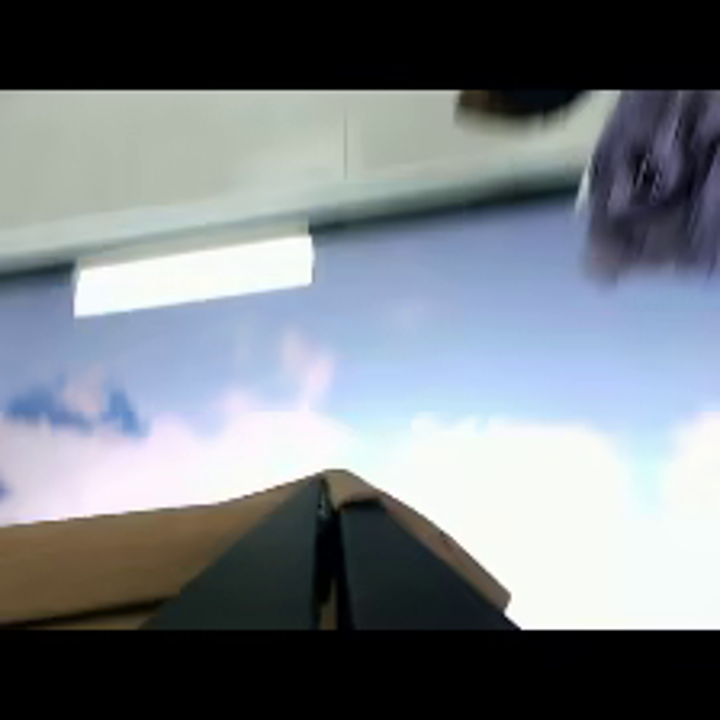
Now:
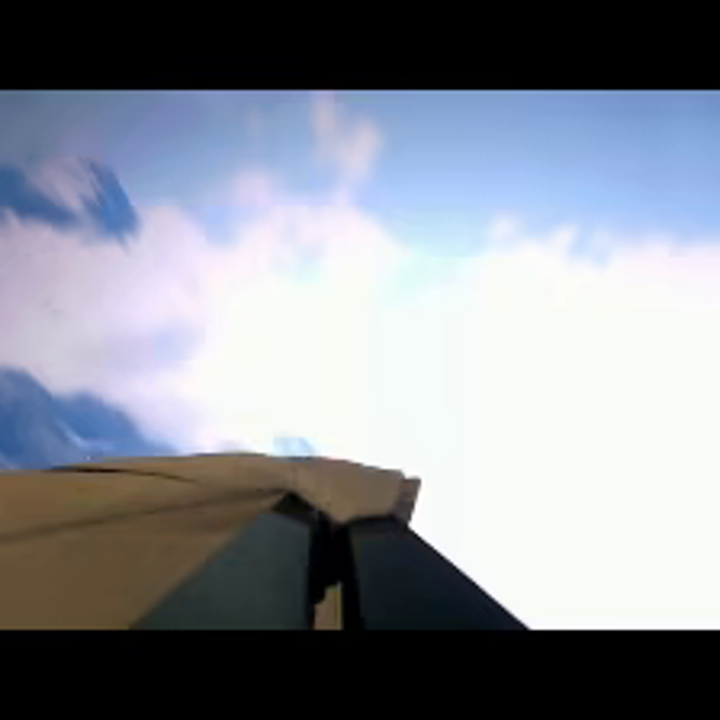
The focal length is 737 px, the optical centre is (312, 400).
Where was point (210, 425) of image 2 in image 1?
hidden
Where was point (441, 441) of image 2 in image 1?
hidden
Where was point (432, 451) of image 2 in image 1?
hidden
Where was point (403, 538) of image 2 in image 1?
on the gripper
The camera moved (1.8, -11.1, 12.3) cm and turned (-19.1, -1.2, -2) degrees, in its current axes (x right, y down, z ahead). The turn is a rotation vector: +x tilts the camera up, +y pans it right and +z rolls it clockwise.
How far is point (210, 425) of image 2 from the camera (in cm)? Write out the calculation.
Match in image 1: hidden, so can't triangulate
Depth ≈ 62.3 cm
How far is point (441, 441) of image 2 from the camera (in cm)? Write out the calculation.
Match in image 1: hidden, so can't triangulate
Depth ≈ 57.8 cm
